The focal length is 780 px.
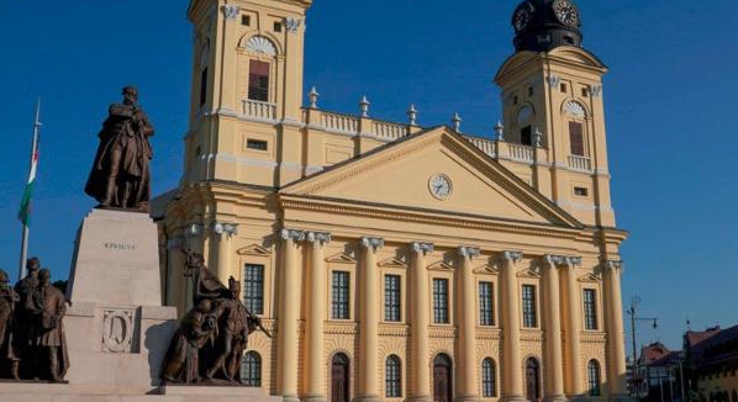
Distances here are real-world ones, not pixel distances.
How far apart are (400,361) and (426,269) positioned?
15.7 ft

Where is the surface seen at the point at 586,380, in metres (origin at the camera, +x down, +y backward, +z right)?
(9.85, -43.15, 11.91)

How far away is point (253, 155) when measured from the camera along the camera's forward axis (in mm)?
36990

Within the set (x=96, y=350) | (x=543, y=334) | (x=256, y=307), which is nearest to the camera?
(x=96, y=350)

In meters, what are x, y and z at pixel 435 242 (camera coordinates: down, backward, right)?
(2.11, -39.74, 3.34)

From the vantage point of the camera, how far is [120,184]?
14072 millimetres

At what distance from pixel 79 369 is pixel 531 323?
109 feet

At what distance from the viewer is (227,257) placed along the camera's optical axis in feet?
113

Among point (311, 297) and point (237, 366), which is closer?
point (237, 366)

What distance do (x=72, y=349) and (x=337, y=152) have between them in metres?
27.4

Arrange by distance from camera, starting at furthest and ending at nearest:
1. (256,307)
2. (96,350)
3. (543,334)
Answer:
1. (543,334)
2. (256,307)
3. (96,350)

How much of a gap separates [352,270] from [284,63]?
428 inches

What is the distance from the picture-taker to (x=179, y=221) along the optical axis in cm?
3724

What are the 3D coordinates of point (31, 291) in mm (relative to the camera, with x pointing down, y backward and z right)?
(1426, -11920, -5315)

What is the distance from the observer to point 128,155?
1413 centimetres

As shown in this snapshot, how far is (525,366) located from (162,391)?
31.7 metres

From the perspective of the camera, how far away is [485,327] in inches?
1603

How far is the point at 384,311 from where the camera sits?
126 feet

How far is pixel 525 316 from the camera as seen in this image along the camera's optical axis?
42.3 m

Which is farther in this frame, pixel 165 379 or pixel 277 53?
pixel 277 53

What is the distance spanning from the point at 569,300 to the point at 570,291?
1.56ft

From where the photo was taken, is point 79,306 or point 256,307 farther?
point 256,307

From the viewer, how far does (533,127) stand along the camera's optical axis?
156ft
